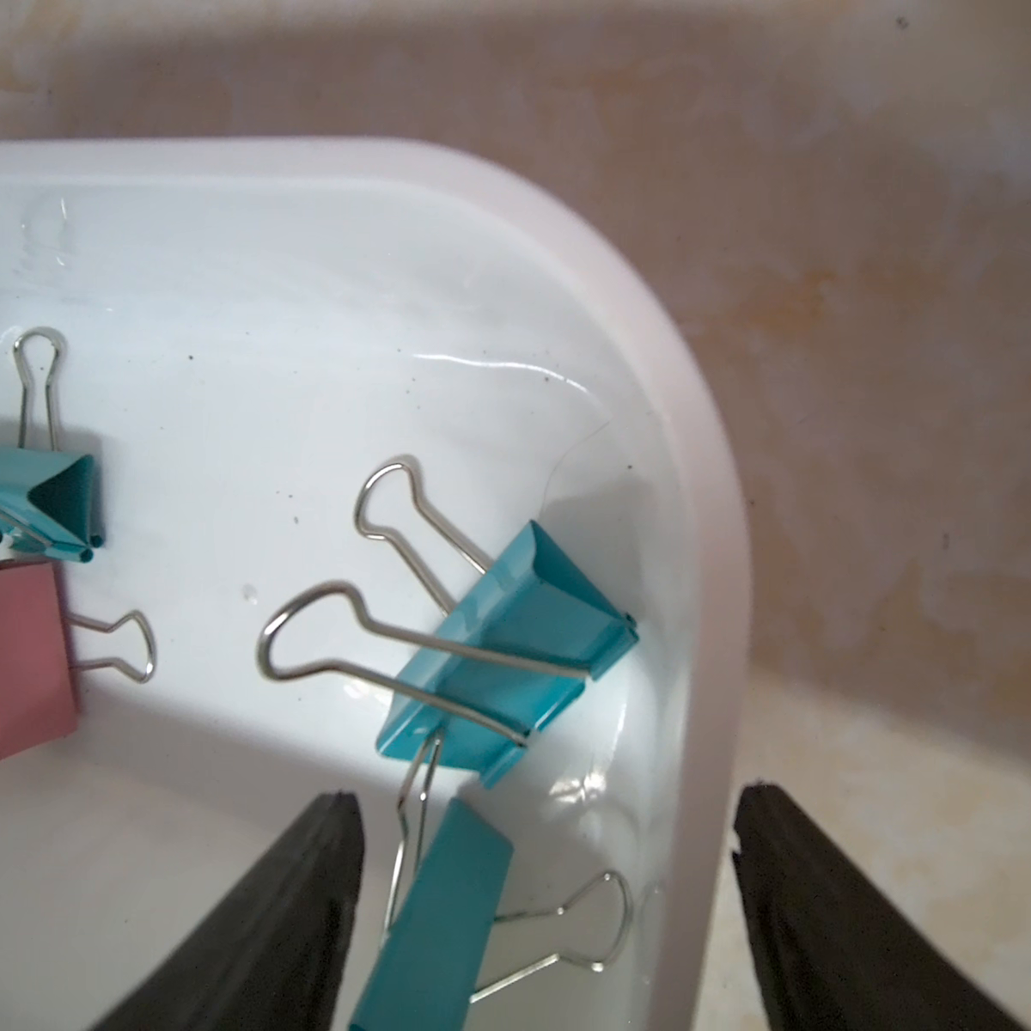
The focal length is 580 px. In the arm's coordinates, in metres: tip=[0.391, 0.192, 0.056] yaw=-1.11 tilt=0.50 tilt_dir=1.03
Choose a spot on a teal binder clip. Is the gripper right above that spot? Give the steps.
Teal binder clip: pixel (532, 631)
Spot straight below the gripper: (592, 725)
Gap right in the image ≈ -0.012 m
Gap up in the image ≈ 0.023 m
Image right, in the arm's axes = (cos(yaw), sin(yaw)) = (cos(-1.11), sin(-1.11)) = (0.445, -0.896)
Image up, in the arm's axes = (-sin(yaw), cos(yaw)) = (0.896, 0.445)
Move = gap right × image right + gap up × image up = -0.012 × (0.445, -0.896) + 0.023 × (0.896, 0.445) = (0.015, 0.021) m
Goal = tip + move = (0.391, 0.192) + (0.015, 0.021) = (0.406, 0.213) m
Distance to move = √(0.015² + 0.021²) = 0.026 m
Lined up (within 0.02 m)? 0.026 ≥ 0.02, so no
